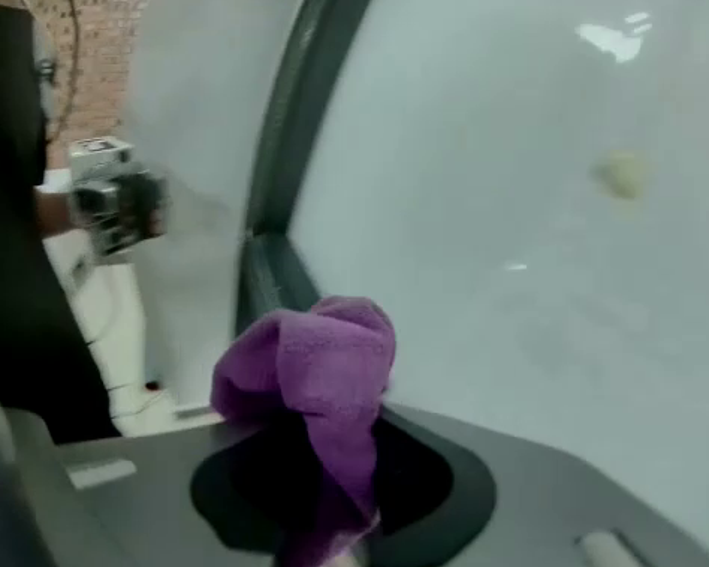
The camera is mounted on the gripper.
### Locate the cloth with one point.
(x=310, y=374)

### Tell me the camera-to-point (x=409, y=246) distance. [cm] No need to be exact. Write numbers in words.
Twenty-seven centimetres.

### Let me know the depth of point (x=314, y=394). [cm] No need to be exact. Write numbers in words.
Seven centimetres.

